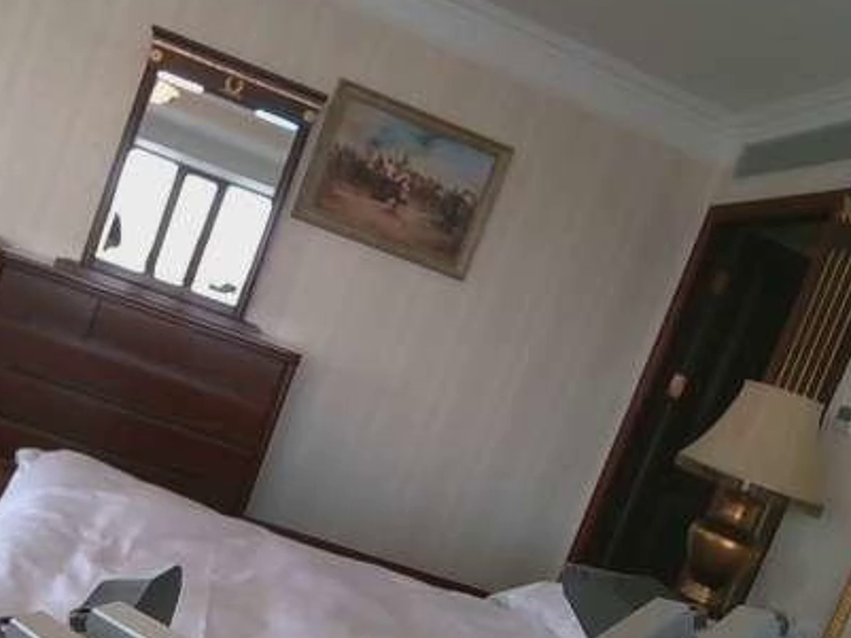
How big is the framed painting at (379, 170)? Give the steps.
Actual span ≈ 78.8 cm
Edge pixels: (314, 146), (489, 212)
Span in pixels = √((489 − 314)² + (212 − 146)²) = 187 px
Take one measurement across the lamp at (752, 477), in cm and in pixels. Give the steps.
Actual span ≈ 57.1 cm
Edge pixels: (687, 548), (820, 405)
Span in pixels = √((820 − 687)² + (548 − 405)²) = 195 px
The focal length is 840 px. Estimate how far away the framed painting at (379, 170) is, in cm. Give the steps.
Distance = focal length × actual span ÷ span in pixels = 840 × 78.8 ÷ 187 = 354.0 cm
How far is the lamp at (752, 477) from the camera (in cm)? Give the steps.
Distance = focal length × actual span ÷ span in pixels = 840 × 57.1 ÷ 195 = 246.0 cm
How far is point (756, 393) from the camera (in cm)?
248.4
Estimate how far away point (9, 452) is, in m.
2.995
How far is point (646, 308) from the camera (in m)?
3.719
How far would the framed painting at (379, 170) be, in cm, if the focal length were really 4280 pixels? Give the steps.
Distance = focal length × actual span ÷ span in pixels = 4280 × 78.8 ÷ 187 = 1803.6 cm
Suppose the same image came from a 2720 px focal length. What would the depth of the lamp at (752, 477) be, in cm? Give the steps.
Distance = focal length × actual span ÷ span in pixels = 2720 × 57.1 ÷ 195 = 796.5 cm
